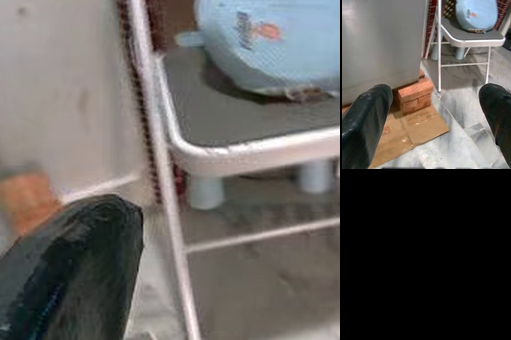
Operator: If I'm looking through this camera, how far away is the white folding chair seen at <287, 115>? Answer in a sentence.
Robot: The white folding chair seen at <287, 115> is at a depth of 0.848 meters.
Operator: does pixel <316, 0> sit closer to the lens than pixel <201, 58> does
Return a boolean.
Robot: True
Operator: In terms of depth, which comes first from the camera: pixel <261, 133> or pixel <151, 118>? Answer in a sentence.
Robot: Measured from the camera, the closer of pixel <261, 133> and pixel <151, 118> is pixel <261, 133>.
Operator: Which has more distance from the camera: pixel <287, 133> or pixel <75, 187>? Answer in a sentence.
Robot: Of pixel <75, 187> and pixel <287, 133>, the more distant from the viewpoint is pixel <75, 187>.
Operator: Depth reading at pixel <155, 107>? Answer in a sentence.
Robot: The camera is separated from pixel <155, 107> by 0.977 meters.
